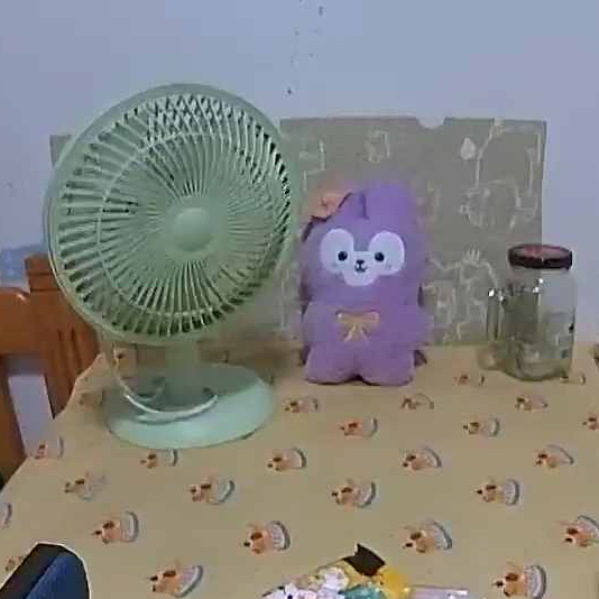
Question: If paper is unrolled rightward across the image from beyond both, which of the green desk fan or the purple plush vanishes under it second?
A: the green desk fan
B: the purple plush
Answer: B

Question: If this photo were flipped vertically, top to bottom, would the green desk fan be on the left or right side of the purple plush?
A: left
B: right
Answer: A

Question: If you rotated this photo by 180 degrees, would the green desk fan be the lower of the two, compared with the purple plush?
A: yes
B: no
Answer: A

